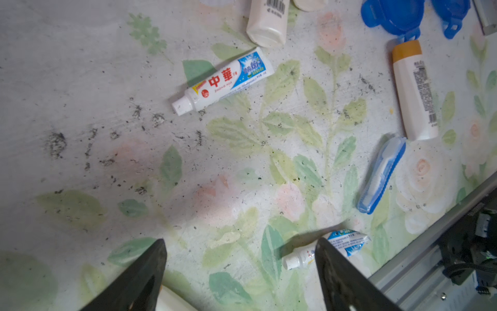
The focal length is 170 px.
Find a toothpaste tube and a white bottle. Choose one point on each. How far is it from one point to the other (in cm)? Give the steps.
Toothpaste tube: at (251, 68), depth ≈ 16.4 cm
White bottle: at (409, 70), depth ≈ 21.7 cm
Difference in the image plane ≈ 20.2 cm
Depth difference = 21.7 - 16.4 = 5.3 cm
Distance = √(difference in the image plane² + depth difference²) = √(20.2² + 5.3²) = 20.9 cm
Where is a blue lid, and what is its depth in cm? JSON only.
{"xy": [399, 15], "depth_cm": 23.2}
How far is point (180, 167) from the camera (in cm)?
15.0
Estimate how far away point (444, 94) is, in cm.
27.3
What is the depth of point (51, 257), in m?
0.12
